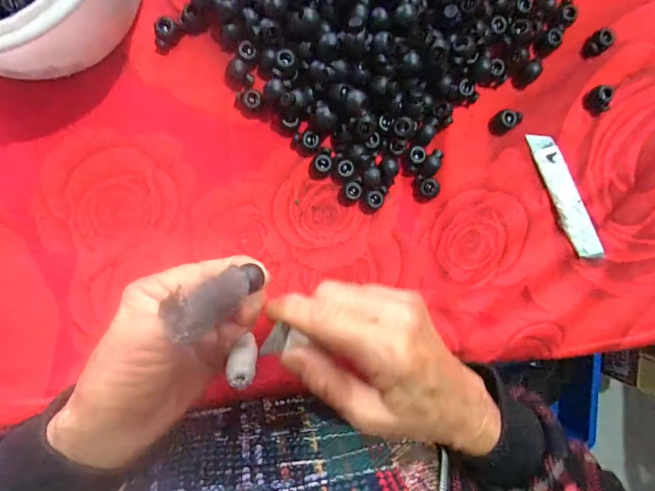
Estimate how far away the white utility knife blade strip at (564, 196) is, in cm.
27.3
